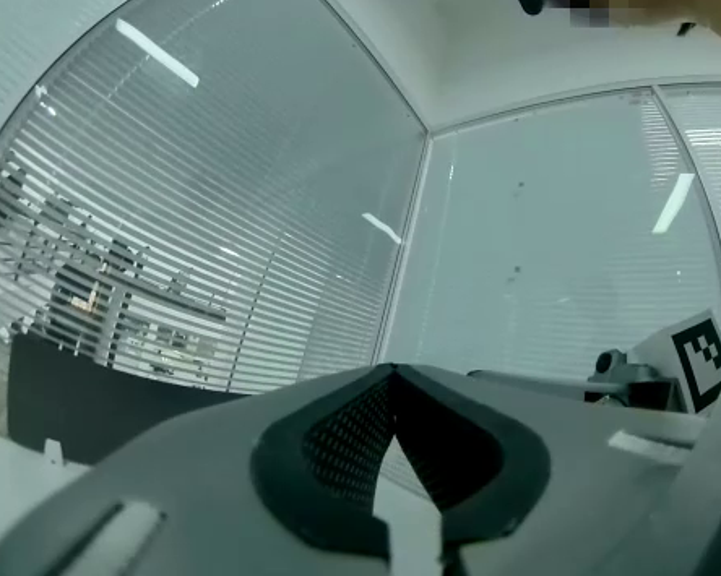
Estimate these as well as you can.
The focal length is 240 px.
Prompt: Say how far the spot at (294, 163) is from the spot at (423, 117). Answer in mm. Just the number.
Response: 861

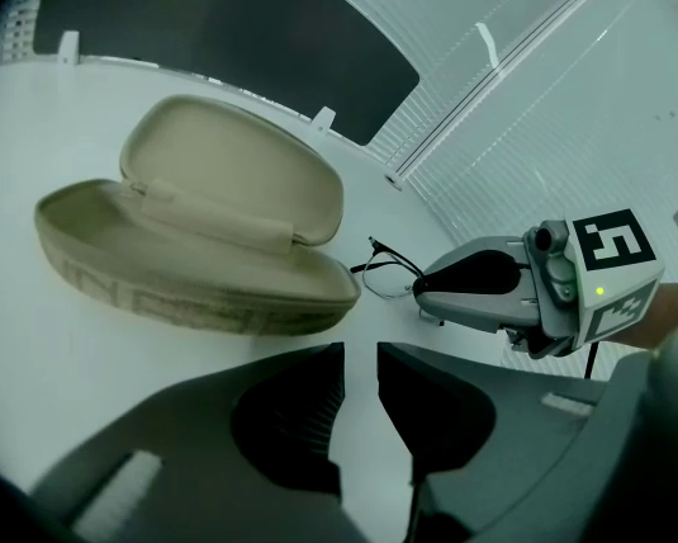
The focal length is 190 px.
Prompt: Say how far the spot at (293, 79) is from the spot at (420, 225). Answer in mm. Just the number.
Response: 407

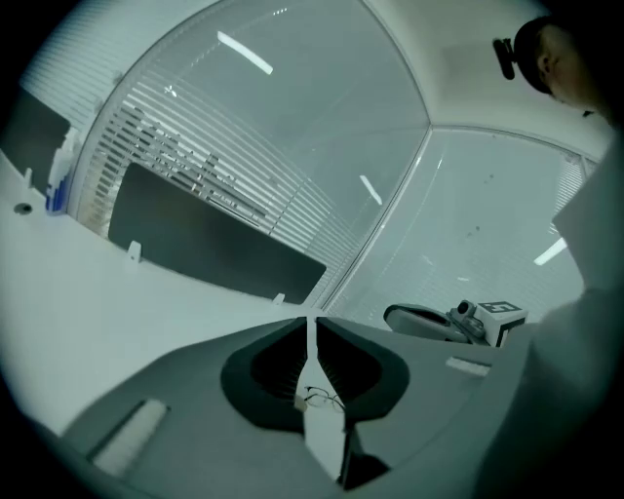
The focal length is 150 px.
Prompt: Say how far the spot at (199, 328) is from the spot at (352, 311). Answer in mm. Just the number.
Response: 702

